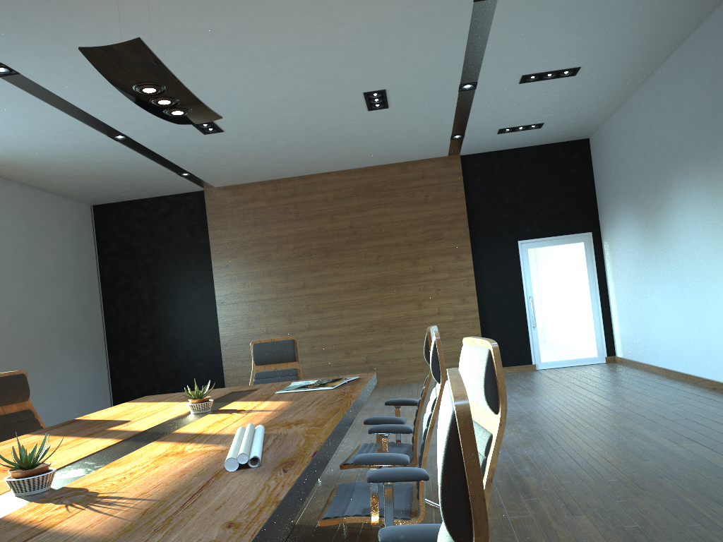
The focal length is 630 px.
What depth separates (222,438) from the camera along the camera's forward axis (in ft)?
8.31

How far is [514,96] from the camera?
305 inches

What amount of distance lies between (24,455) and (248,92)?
5.38 metres

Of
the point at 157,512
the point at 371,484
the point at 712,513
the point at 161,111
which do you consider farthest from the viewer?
the point at 161,111

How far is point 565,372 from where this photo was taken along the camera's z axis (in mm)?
9658

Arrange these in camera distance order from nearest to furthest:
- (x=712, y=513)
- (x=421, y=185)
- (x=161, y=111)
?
(x=712, y=513), (x=161, y=111), (x=421, y=185)

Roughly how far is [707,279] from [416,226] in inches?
190

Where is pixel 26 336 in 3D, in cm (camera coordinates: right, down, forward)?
(-479, 52, 893)

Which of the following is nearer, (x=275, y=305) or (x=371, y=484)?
(x=371, y=484)

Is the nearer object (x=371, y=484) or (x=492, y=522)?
(x=371, y=484)

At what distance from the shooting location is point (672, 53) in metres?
6.89

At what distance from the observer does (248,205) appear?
1077 centimetres

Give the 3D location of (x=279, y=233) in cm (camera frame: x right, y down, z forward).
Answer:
(-141, -114, 1071)

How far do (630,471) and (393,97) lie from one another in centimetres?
492

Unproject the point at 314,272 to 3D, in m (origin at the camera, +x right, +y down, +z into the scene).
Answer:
(-0.80, -0.47, 10.65)

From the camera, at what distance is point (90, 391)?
10445mm

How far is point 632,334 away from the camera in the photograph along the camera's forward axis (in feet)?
30.6

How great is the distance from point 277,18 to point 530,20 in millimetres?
2296

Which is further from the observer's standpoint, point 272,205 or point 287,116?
point 272,205

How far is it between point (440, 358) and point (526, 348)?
8.22 meters

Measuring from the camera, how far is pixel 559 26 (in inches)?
231

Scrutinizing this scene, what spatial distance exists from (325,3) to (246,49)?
100cm

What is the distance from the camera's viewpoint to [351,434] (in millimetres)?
6560
